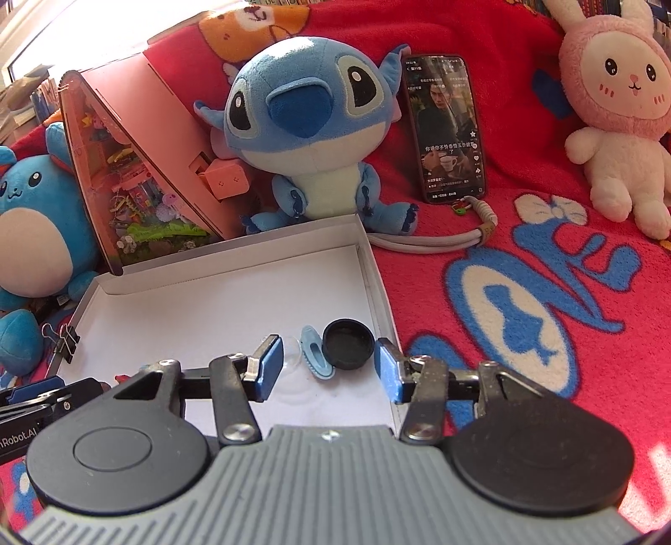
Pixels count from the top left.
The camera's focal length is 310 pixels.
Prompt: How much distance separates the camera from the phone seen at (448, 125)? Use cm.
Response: Looking through the camera, the phone seen at (448, 125) is about 29.1 centimetres away.

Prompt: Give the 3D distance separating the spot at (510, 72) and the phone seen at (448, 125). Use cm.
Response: A string stretched from the spot at (510, 72) to the phone seen at (448, 125) would measure 11.2 centimetres.

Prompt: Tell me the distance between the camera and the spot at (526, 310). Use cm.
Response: The distance between the camera and the spot at (526, 310) comes out to 19.7 centimetres.

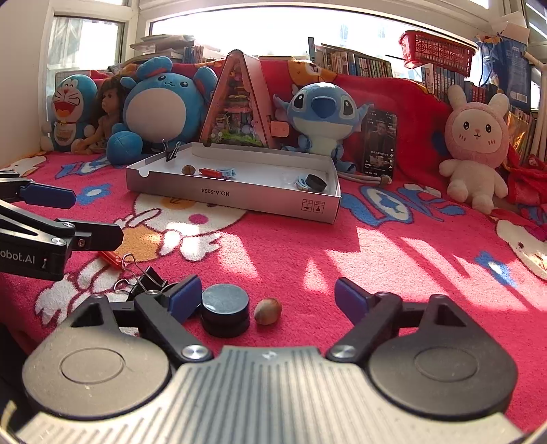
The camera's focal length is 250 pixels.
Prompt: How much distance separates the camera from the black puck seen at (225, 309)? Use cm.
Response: Looking through the camera, the black puck seen at (225, 309) is about 15.3 centimetres away.

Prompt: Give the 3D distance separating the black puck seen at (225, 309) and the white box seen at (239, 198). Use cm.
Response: A string stretched from the black puck seen at (225, 309) to the white box seen at (239, 198) would measure 17.8 centimetres.

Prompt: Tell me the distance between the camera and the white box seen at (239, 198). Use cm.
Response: The distance between the camera and the white box seen at (239, 198) comes out to 31.1 centimetres.

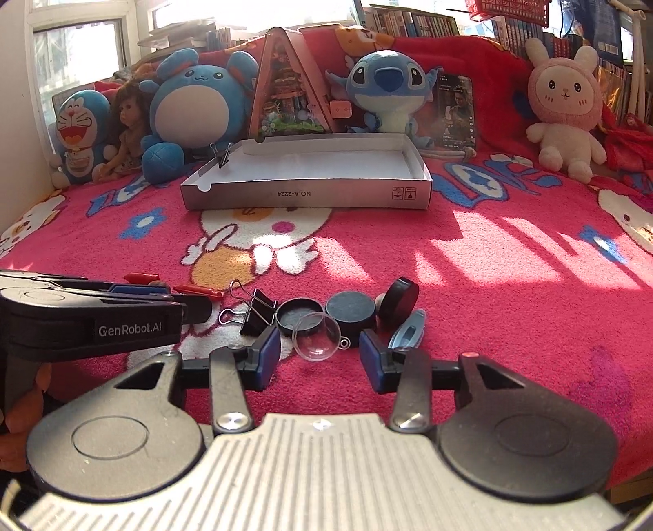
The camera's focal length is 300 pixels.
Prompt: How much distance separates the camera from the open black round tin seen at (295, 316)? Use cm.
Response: Looking through the camera, the open black round tin seen at (295, 316) is about 20.9 centimetres away.

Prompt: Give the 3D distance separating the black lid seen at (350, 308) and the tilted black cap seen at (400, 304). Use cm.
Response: A string stretched from the black lid seen at (350, 308) to the tilted black cap seen at (400, 304) would measure 3.2 centimetres.

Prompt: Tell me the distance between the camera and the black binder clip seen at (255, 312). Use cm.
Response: The distance between the camera and the black binder clip seen at (255, 312) comes out to 19.9 centimetres.

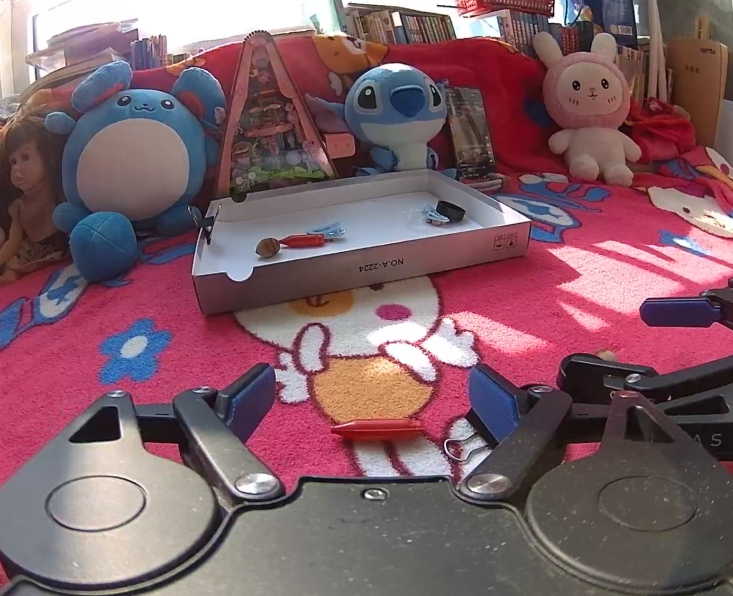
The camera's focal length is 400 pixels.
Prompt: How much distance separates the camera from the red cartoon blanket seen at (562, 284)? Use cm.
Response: Looking through the camera, the red cartoon blanket seen at (562, 284) is about 31.2 centimetres away.

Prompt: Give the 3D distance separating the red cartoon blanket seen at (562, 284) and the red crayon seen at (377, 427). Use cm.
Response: A string stretched from the red cartoon blanket seen at (562, 284) to the red crayon seen at (377, 427) would measure 21.8 centimetres.

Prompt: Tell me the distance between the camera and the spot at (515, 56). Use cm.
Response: The distance between the camera and the spot at (515, 56) comes out to 56.8 centimetres.

